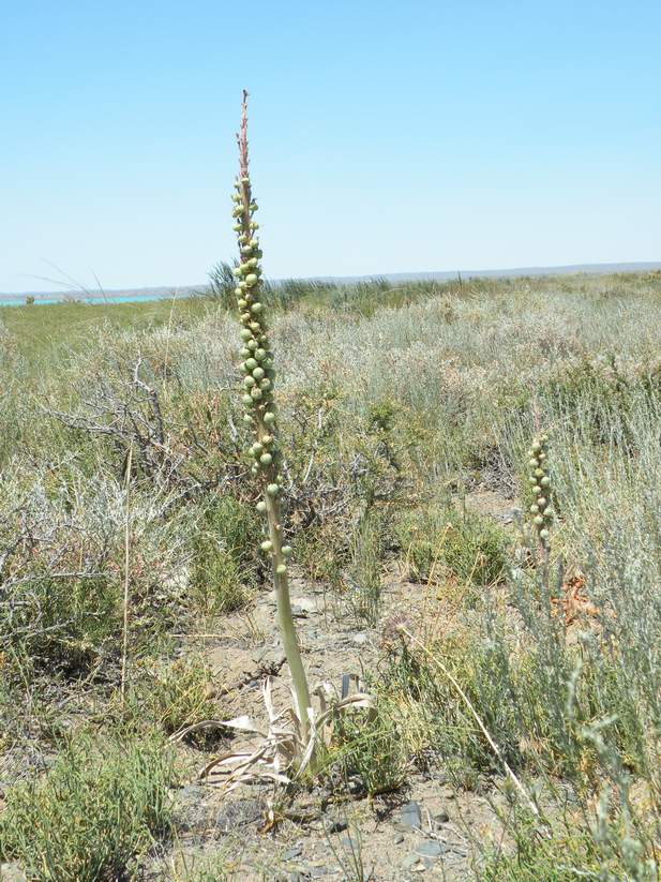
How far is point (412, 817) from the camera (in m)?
2.473
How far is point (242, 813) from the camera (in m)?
2.502
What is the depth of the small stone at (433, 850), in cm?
232.3
